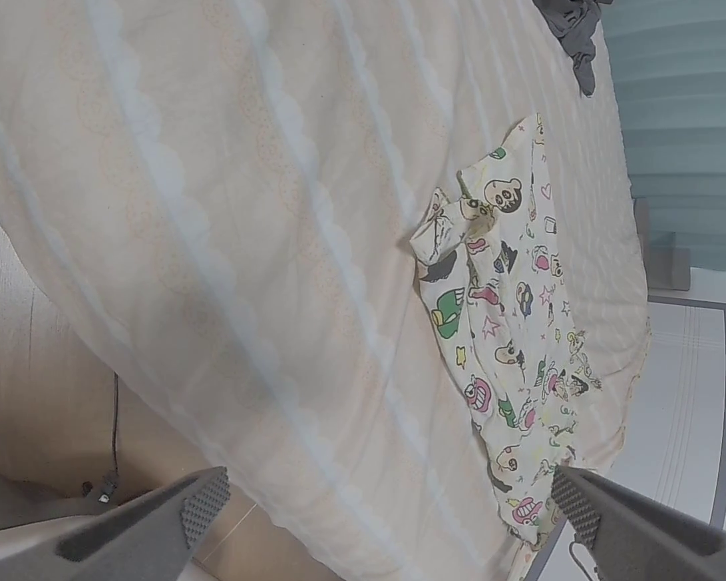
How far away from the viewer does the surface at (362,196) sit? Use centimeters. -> It's roughly 23.1 centimetres from the lens.
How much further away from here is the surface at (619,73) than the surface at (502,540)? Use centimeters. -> That's about 57.3 centimetres.
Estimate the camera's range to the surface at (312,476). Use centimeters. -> About 23.0 centimetres from the camera.
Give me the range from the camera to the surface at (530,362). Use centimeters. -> 43.3 centimetres.
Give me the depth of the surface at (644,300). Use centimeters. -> 84.2 centimetres.
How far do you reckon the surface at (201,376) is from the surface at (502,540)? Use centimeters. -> Roughly 57.9 centimetres in a straight line.
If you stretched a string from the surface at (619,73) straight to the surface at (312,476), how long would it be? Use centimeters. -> Close to 169.6 centimetres.
